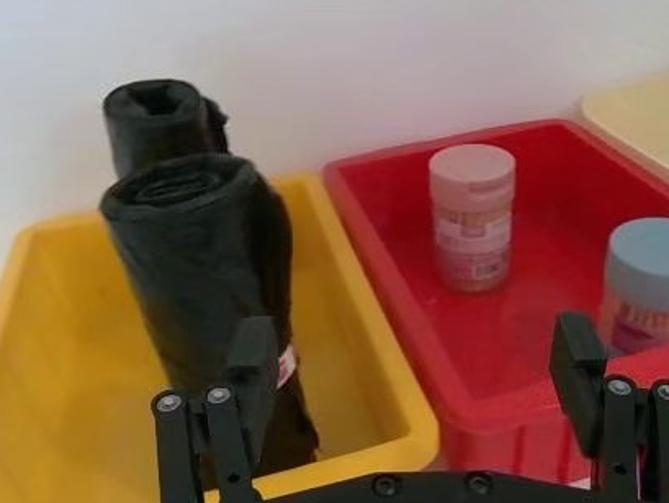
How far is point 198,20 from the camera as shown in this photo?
0.369 metres

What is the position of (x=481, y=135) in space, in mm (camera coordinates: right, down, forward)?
(105, -83, 456)

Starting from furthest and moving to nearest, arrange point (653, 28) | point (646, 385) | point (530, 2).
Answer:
point (653, 28), point (530, 2), point (646, 385)

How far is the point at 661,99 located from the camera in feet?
1.646

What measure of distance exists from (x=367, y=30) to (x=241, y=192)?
245mm

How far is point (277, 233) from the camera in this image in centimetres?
21.2

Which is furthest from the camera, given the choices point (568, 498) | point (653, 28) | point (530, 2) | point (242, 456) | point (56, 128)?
point (653, 28)

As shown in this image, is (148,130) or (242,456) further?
(148,130)

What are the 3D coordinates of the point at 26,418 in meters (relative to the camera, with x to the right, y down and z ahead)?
(-0.147, 0.080, 0.319)

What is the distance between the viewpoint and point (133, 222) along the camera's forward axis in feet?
0.625

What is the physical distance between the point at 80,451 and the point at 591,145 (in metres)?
0.357

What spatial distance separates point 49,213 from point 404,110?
0.766 ft

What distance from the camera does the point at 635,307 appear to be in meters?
0.284

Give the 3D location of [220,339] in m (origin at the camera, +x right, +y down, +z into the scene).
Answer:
(-0.037, 0.029, 0.212)

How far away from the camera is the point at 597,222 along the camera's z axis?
0.426 m

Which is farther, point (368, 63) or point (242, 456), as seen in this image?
point (368, 63)

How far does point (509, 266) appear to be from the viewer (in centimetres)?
43.4

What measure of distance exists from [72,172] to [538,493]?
0.360 meters

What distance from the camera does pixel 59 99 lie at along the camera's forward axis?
373mm

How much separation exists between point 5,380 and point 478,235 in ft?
0.853

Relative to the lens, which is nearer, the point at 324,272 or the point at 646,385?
the point at 646,385

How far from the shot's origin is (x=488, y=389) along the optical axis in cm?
34.0

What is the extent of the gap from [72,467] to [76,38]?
221mm
